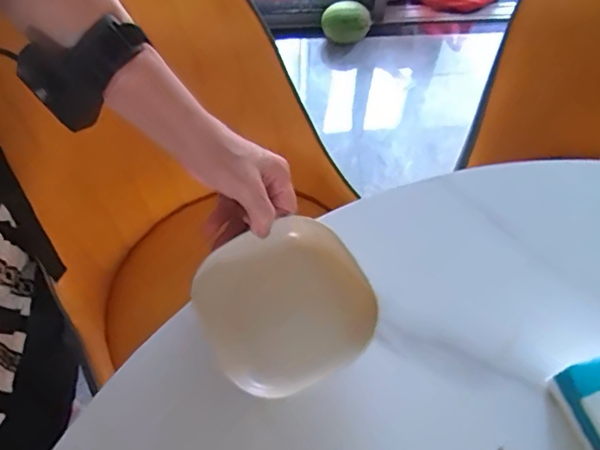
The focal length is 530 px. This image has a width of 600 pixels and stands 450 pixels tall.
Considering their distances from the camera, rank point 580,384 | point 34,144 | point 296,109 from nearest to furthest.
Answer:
point 580,384 < point 34,144 < point 296,109

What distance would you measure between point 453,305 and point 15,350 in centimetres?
54.7

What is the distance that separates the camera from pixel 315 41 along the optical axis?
1883mm

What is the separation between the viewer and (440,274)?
20.98 inches

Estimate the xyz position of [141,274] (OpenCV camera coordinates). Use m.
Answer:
(-0.309, 0.097, 1.038)

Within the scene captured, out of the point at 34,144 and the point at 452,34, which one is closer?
the point at 34,144

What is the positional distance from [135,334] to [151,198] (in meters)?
0.290

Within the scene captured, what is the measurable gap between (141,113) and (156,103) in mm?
16

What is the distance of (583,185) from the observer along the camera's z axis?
0.684m

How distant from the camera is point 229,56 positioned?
73.9 centimetres

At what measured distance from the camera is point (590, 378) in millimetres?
416

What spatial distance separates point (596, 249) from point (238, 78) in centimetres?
56.1

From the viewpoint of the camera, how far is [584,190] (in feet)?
2.257

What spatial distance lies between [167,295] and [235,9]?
0.551m

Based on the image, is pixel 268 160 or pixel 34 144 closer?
pixel 268 160

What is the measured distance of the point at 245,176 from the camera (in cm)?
44.5

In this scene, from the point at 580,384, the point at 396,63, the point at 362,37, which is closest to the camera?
the point at 580,384

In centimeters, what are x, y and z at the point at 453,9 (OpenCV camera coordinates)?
(58.2, -82.2, 202.1)

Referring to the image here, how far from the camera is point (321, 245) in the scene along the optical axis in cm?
47.2

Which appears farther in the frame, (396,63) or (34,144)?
(396,63)

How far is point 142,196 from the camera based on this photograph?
848 mm

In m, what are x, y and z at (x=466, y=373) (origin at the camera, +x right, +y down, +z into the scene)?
(0.150, 0.134, 0.478)

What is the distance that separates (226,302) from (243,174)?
125 mm
